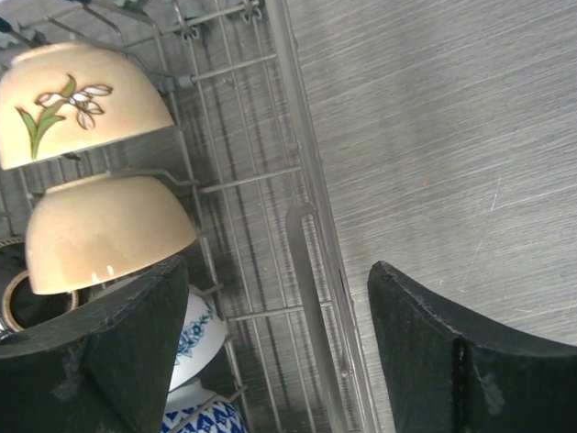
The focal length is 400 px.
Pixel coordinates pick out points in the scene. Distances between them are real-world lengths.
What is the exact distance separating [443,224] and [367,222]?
6.0cm

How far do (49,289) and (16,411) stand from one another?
8.16 inches

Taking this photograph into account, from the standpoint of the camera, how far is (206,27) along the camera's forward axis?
0.345 metres

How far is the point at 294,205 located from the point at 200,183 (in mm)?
87

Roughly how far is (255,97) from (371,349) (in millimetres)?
238

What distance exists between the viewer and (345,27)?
1.060ft

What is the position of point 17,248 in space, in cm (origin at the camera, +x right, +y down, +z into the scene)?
(-21.1, 2.5, 30.5)

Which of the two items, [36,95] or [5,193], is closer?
[36,95]

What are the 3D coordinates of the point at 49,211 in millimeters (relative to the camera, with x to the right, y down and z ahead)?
(-146, -3, 241)

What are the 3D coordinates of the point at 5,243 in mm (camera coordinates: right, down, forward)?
(-224, 21, 308)

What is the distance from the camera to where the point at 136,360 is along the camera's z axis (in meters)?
0.096

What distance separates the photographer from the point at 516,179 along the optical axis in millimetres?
307

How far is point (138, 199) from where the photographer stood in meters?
0.251

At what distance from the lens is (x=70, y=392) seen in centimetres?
6.6

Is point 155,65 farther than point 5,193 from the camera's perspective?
No

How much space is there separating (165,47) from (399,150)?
225 millimetres

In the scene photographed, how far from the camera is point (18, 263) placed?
0.964 feet

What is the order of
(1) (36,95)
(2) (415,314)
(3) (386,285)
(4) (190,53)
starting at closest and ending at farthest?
(2) (415,314) < (3) (386,285) < (1) (36,95) < (4) (190,53)

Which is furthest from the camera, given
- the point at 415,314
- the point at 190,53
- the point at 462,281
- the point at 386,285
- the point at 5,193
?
the point at 5,193

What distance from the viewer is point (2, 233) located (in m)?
0.406

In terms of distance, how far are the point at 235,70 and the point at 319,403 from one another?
30.2 cm

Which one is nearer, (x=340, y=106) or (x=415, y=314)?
(x=415, y=314)

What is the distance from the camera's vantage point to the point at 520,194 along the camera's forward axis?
308 millimetres
